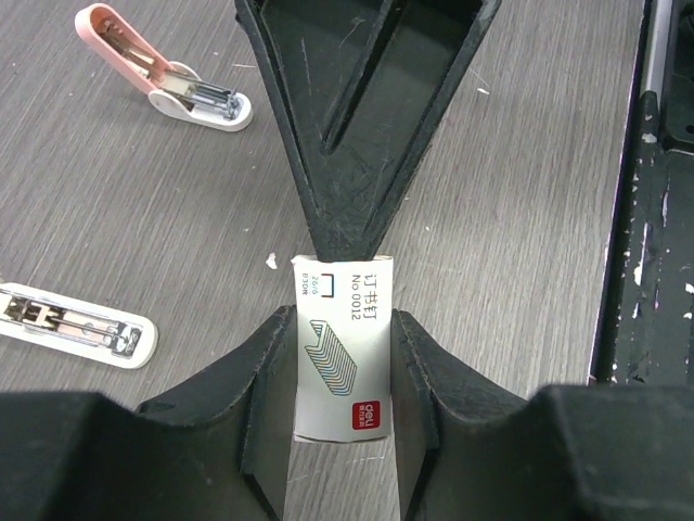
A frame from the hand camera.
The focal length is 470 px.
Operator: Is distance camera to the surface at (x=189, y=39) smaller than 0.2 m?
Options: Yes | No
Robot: No
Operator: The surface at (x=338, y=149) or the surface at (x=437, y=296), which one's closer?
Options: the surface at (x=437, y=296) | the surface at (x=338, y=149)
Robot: the surface at (x=338, y=149)
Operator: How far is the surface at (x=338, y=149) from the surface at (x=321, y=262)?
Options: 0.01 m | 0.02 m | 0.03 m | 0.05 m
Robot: 0.03 m
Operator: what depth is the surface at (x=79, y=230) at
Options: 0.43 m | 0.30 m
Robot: 0.30 m
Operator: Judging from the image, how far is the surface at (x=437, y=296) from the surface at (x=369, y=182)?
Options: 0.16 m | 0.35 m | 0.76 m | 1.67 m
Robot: 0.16 m
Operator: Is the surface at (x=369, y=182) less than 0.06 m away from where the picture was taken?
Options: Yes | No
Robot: No
